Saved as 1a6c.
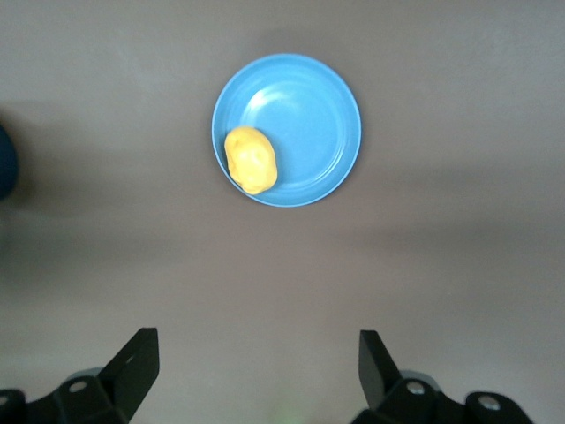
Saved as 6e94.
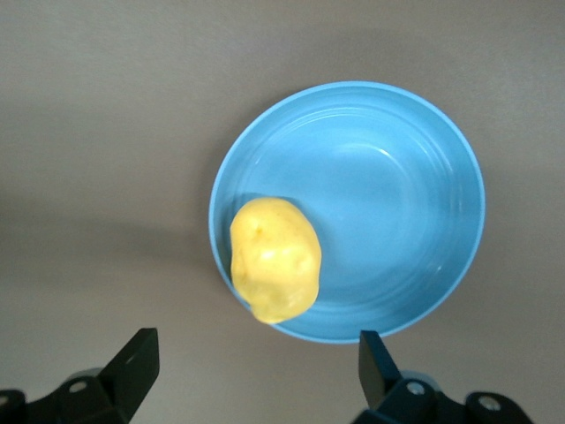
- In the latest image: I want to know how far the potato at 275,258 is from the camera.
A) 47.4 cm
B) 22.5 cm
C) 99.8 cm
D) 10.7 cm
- B
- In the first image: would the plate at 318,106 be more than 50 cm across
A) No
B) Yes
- A
